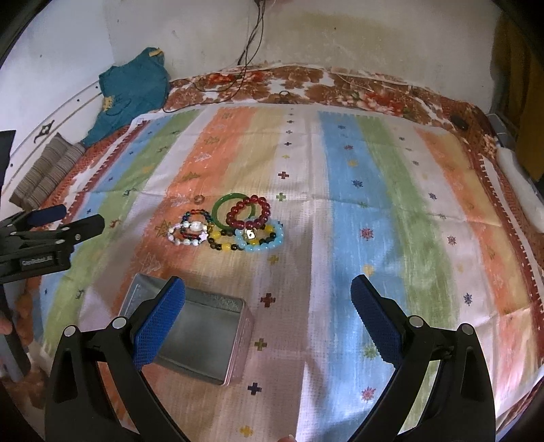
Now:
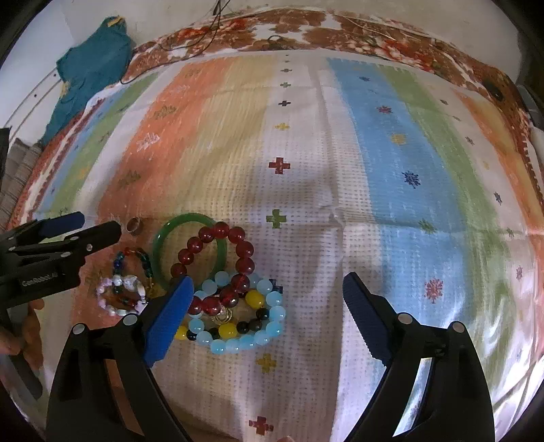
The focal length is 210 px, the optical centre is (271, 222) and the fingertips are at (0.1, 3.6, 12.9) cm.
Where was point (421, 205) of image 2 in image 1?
[361, 195]
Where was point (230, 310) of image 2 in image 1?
[256, 233]
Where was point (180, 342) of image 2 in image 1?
[225, 252]
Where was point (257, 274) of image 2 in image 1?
[271, 218]
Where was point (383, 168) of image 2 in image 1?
[339, 177]
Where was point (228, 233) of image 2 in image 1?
[258, 199]
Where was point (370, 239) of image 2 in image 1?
[326, 206]
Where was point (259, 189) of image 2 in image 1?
[273, 184]
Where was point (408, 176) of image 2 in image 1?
[355, 182]
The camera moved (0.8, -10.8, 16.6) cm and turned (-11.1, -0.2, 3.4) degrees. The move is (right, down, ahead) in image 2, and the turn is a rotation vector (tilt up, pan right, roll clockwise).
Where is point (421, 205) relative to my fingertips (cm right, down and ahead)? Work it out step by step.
Match in image 1: (361, 195)
Lens distortion: too large to triangulate
Depth by eye ≈ 16.8 cm
Right of the camera ≈ 14.8 cm
Down from the camera ≈ -1.7 cm
From the fingertips = (right, down, depth) − fingertips = (14.8, -1.7, 16.8) − (0.1, 3.6, 12.9) = (14.7, -5.3, 3.9) cm
Is that point where the fingertips would close? no
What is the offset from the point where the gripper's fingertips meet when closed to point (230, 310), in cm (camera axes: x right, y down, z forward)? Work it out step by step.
Match in image 1: (256, 233)
Lens distortion: small
With the camera's turn undone = (256, 233) rotated by (11.1, 0.2, -3.4) degrees = (256, 193)
Shift in y = 193 − 310 = -117 px
Pixels from centre = 193 − 222 = -29 px
Depth = (focal length × move down − pixels from centre × move ahead) / shift = (210 × (-10.8) − (-29) × 16.6) / (-117) = (-2268 − (-481.4)) / (-117) = -1786.6 / (-117) = 15.3 cm
Right of the camera ≈ -3.3 cm
Down from the camera ≈ 7.0 cm
From the fingertips = (right, down, depth) − fingertips = (-3.3, 7.0, 15.3) − (0.1, 3.6, 12.9) = (-3.4, 3.4, 2.4) cm
Is that point where the fingertips would close? no
